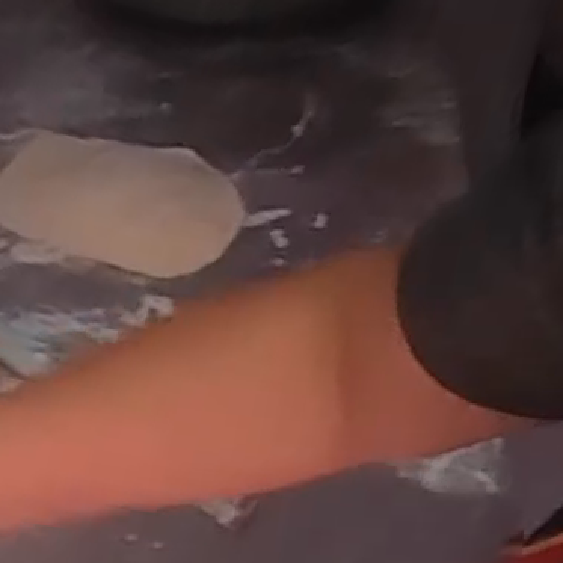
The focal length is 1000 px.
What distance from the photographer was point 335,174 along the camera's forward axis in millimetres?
798

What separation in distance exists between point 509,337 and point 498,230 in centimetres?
3.6

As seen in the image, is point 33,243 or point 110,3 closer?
point 33,243

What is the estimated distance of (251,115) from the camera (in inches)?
34.18

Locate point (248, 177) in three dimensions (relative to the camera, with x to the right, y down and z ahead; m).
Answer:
(-0.027, -0.083, 0.802)

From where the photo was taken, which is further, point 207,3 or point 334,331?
point 207,3

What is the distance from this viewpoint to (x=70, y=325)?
0.730 metres

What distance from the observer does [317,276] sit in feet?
1.327

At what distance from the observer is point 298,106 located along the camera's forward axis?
87.0 cm

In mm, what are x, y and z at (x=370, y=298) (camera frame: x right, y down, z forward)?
(36, 7, 400)

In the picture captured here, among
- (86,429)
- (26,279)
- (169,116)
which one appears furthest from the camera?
(169,116)

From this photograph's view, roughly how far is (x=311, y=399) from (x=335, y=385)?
0.44 inches

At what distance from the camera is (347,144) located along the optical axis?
848 millimetres

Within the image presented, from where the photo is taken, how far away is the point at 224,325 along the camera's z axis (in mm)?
392

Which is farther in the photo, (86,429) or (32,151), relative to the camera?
(32,151)

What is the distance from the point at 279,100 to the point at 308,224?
0.463 feet

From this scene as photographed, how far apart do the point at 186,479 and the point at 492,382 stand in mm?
136

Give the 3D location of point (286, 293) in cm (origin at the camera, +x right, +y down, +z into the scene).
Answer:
(0.2, 0.5, 40.0)

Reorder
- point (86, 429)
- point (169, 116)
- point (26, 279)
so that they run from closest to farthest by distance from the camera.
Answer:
point (86, 429) → point (26, 279) → point (169, 116)

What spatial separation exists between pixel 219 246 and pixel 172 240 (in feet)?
0.122

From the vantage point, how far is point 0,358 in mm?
708

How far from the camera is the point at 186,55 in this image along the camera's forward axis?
86.0 centimetres
